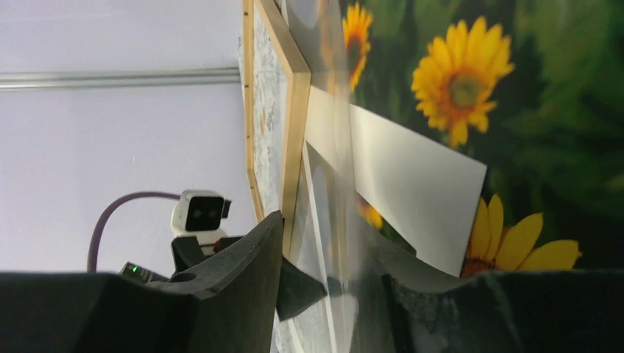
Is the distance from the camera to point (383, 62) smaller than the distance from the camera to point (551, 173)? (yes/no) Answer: no
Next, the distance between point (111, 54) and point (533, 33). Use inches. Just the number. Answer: 31.6
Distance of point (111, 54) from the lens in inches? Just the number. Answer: 26.5
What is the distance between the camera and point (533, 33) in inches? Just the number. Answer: 3.1
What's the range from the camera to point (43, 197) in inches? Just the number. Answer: 27.5
